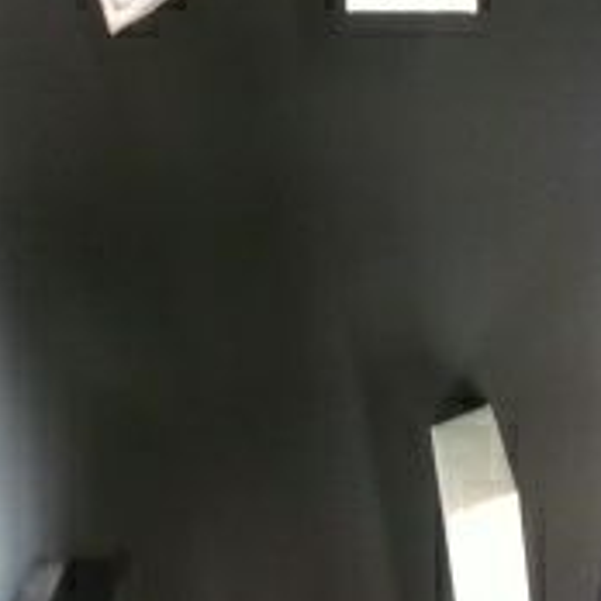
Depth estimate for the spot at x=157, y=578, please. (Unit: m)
0.205 metres.
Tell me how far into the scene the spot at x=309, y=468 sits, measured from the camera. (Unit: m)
0.192 metres.
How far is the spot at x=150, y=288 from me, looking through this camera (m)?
0.181 metres.
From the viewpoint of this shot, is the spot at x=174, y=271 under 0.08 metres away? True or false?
False.
